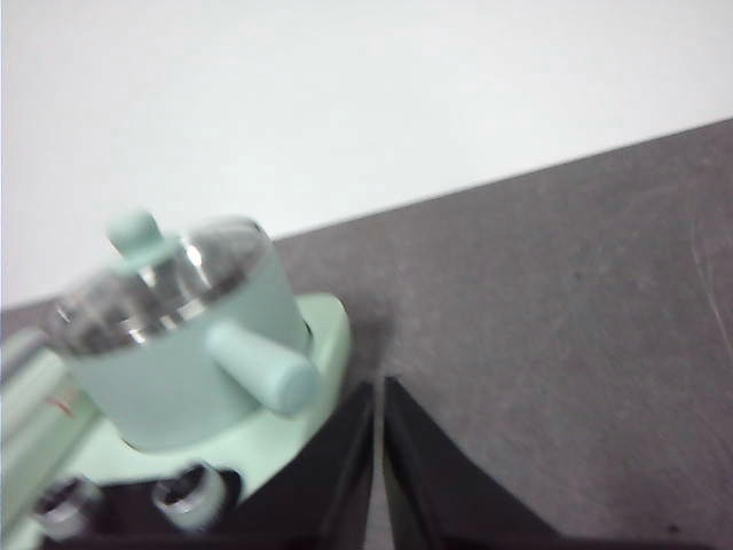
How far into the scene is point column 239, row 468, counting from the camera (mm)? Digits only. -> 303
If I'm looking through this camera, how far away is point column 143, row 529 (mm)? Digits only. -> 284
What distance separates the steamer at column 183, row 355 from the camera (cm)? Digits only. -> 30.7
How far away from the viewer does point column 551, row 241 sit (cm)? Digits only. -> 53.2
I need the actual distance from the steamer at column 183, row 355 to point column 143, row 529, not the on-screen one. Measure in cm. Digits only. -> 9.5
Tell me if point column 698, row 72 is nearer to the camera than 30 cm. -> No.
